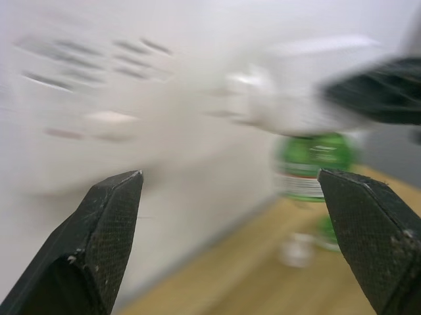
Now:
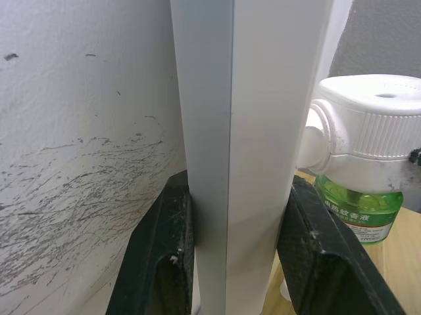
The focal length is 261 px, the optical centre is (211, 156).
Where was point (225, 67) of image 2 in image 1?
out of view
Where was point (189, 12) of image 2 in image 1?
out of view
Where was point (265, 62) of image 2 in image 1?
out of view
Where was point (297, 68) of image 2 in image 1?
out of view
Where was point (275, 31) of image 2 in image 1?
out of view
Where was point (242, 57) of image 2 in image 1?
out of view
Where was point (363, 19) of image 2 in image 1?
out of view
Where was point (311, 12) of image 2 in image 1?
out of view
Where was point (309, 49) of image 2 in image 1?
out of view
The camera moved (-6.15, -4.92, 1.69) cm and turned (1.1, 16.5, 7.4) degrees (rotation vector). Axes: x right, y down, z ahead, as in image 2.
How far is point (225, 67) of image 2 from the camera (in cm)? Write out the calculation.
In image 1: out of view, so can't triangulate
Depth by eye ≈ 5.5 cm
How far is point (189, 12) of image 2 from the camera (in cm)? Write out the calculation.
In image 1: out of view, so can't triangulate
Depth by eye ≈ 5.2 cm
